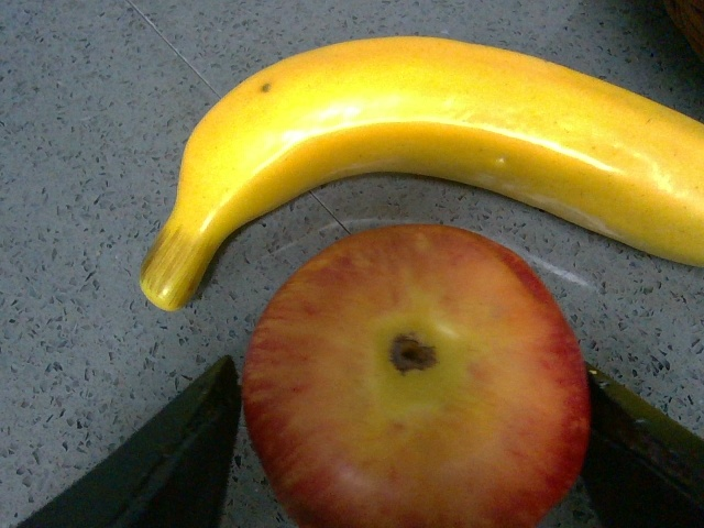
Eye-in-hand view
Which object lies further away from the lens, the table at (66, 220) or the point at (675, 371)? the table at (66, 220)
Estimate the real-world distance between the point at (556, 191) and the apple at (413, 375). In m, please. roughly 0.087 meters
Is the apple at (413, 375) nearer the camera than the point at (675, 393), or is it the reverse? the apple at (413, 375)
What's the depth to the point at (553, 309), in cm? roughly 7.9 centimeters
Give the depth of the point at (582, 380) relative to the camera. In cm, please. roughly 7.6 centimeters
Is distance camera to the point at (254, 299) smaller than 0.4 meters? yes
